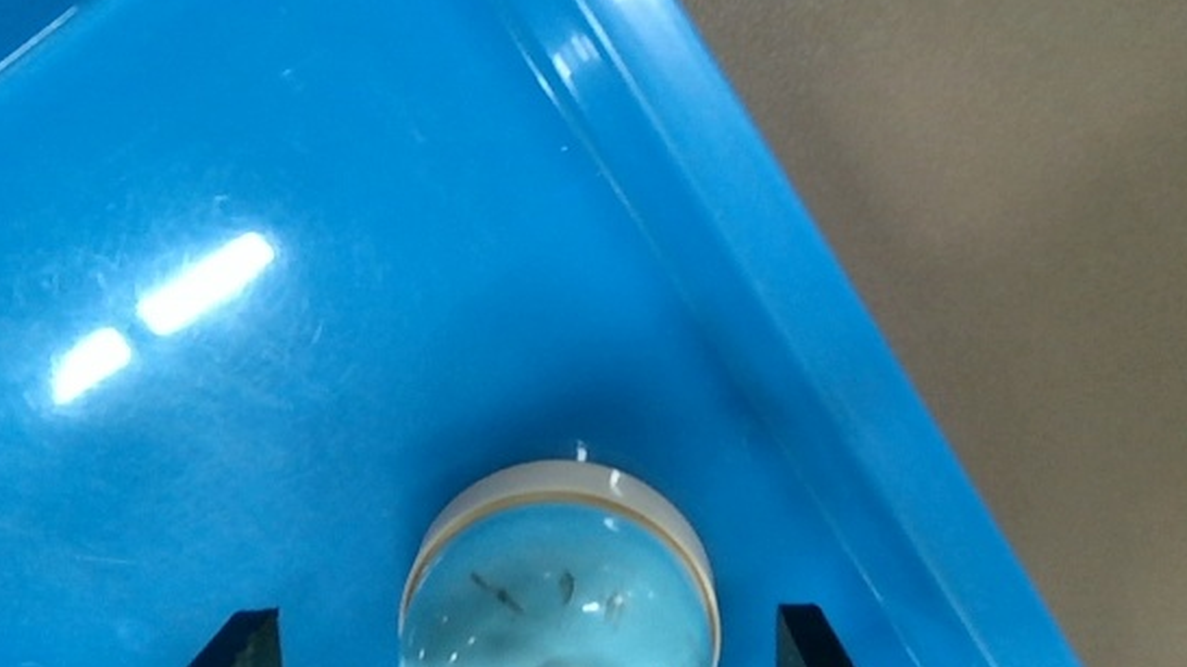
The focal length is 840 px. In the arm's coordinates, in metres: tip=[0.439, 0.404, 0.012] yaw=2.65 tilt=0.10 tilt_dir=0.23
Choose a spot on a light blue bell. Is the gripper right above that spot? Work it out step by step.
Light blue bell: pixel (559, 642)
Where the gripper would land: (527, 622)
Gap right in the picture ~ 0.009 m
Gap up in the picture ~ 0.009 m (measured parallel to the ground, though from here the point appears below the landing spot)
Picture right, in the arm's axes = (cos(yaw), sin(yaw)) = (cos(2.65), sin(2.65)) = (-0.882, 0.472)
Picture up, in the arm's axes = (-sin(yaw), cos(yaw)) = (-0.472, -0.882)
Move = gap right * picture right + gap up * picture up = 0.009 * (-0.882, 0.472) + 0.009 * (-0.472, -0.882) = (-0.012, -0.004) m
Target = tip + move = (0.439, 0.404) + (-0.012, -0.004) = (0.427, 0.400) m
Distance to move = sqrt((-0.012)**2 + (-0.004)**2) = 0.013 m
Lined up (within 0.02 m)? 0.013 < 0.02, so yes
